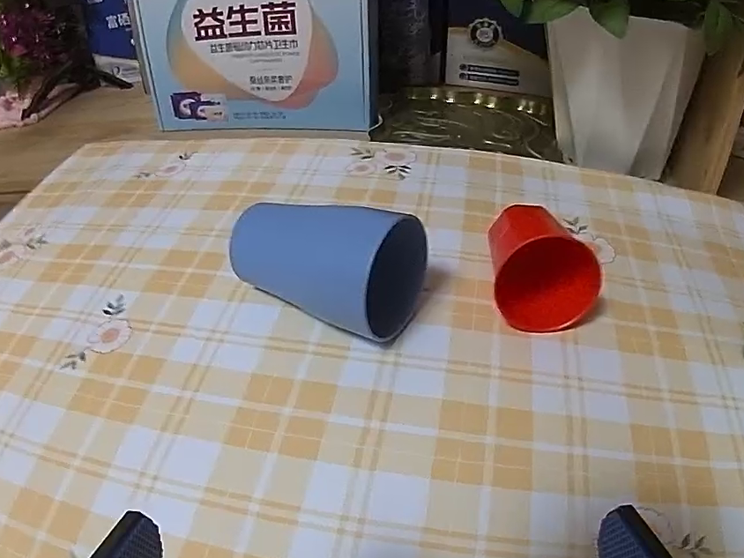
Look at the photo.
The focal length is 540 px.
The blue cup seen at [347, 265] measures 6 cm across.
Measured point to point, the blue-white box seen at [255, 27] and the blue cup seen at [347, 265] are 40 cm apart.
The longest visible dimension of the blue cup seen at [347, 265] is 12 cm.
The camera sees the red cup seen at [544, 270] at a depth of 34 cm.
